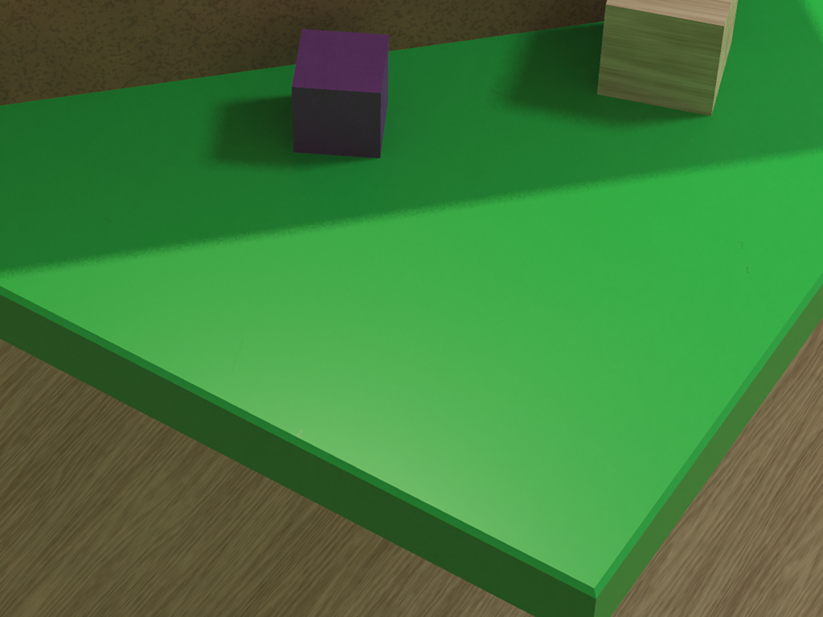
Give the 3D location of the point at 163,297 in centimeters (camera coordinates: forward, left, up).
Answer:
(84.5, 8.9, 0.4)

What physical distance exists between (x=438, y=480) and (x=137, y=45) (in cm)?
22.8

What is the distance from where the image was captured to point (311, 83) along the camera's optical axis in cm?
87.5

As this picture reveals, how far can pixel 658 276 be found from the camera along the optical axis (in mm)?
856

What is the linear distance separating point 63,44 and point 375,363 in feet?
0.607

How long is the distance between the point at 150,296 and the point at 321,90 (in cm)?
10.1

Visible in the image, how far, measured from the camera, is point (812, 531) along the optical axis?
1631mm

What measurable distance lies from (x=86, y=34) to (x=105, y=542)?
0.770 metres

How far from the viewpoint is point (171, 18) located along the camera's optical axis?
90.1cm

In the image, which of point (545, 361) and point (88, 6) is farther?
point (88, 6)

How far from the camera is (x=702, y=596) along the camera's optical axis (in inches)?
62.69

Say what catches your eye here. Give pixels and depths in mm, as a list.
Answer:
- block [340, 93]: 874 mm

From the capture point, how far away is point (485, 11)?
935 mm

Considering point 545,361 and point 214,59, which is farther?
point 214,59

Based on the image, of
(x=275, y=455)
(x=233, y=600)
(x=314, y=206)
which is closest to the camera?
(x=275, y=455)

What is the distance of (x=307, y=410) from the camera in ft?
2.658

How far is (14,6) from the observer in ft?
2.887

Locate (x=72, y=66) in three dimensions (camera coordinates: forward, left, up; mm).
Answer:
(907, 130, 93)
